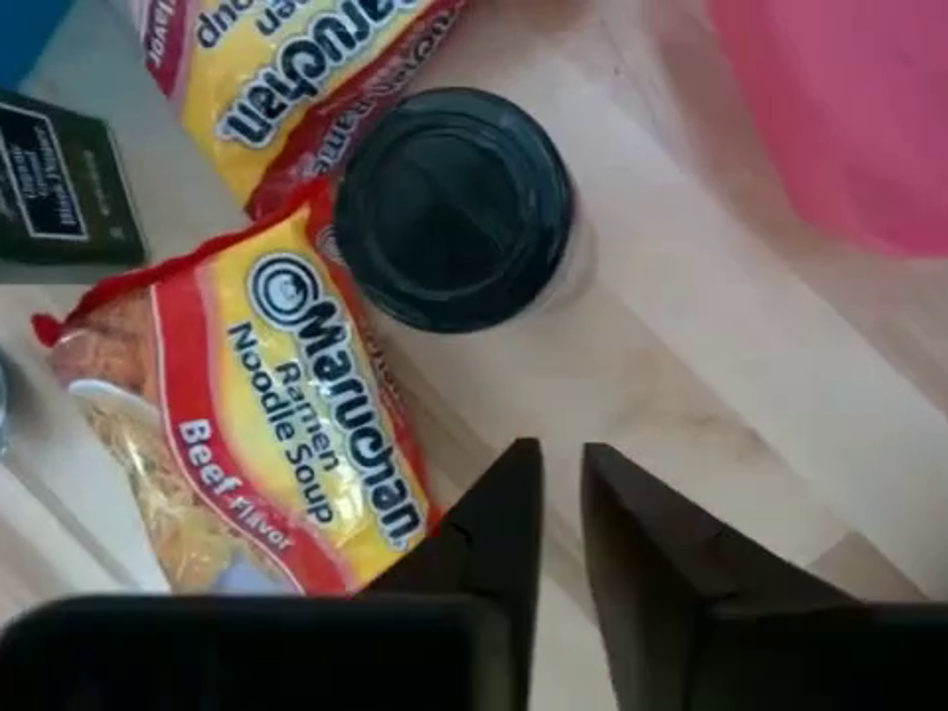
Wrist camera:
If you rotated this photo by 180 degrees, would the beef noodle soup packet @ <249, 403> be the higher of the two, compared with the black lid @ <461, 206>?
yes
Leave the rightmost of the two items and take the other. Which one gets taken, the black lid @ <461, 206> or the beef noodle soup packet @ <249, 403>?
the beef noodle soup packet
If an ultrasonic sensor beside the lens pinged both, which echo would return last: the beef noodle soup packet @ <249, 403> or the black lid @ <461, 206>?
the beef noodle soup packet
Imagine showing someone this image flipped left-to-right; which object would they see farther right, the beef noodle soup packet @ <249, 403> or the black lid @ <461, 206>?
the beef noodle soup packet
